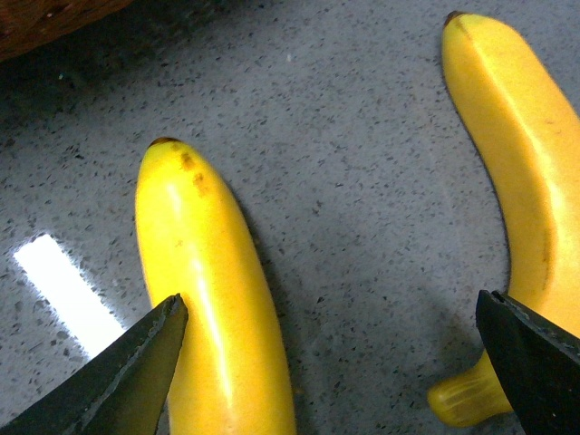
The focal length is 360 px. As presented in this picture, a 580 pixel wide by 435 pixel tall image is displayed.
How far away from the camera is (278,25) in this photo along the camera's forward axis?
0.182 m

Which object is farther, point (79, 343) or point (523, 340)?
point (79, 343)

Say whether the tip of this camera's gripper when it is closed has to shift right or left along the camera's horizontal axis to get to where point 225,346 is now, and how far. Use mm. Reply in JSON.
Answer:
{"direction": "left", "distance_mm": 26}

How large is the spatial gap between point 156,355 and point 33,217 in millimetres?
90

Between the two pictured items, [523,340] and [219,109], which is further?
[219,109]

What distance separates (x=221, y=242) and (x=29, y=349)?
0.080m

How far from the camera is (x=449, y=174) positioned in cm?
17.7

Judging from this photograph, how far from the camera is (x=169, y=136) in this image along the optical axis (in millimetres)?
154

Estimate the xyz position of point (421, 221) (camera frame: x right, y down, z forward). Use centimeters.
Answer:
(6.1, 0.0, 16.7)

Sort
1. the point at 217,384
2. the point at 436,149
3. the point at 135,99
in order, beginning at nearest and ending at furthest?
the point at 217,384 < the point at 135,99 < the point at 436,149

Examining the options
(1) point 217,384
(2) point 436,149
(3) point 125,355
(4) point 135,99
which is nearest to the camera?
(3) point 125,355

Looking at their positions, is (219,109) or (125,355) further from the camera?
(219,109)

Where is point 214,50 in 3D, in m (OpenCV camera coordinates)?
(-0.036, -0.082, 0.171)

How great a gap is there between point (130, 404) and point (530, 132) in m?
0.172

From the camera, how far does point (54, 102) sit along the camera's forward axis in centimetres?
14.8

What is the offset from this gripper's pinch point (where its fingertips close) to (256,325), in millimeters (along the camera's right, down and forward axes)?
(-18, 8, 7)

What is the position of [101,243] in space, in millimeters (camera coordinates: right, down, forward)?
(-72, 8, 137)

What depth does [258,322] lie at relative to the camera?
0.108 meters

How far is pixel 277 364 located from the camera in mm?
109

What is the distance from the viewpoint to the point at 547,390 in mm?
73

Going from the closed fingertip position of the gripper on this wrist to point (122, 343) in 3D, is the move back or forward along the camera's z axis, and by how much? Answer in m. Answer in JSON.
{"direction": "back", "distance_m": 0.022}

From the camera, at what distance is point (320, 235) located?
156 mm

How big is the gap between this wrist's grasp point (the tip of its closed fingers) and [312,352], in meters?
0.051

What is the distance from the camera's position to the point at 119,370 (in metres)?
0.071

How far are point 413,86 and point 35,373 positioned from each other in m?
0.206

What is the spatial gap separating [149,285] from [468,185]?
0.152 meters

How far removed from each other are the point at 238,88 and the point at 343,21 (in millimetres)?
72
